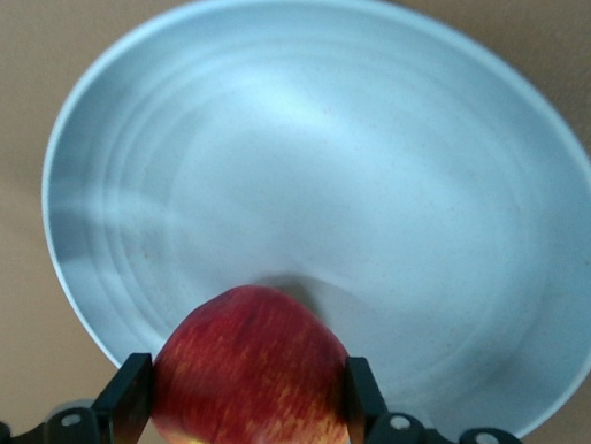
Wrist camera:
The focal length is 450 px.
* **the blue plate at <342, 160> z-depth (centimeters):** 15.6
* **the spot at <206, 30> z-depth (centimeters):** 13.0
* **the apple at <250, 384> z-depth (centimeters):** 12.8
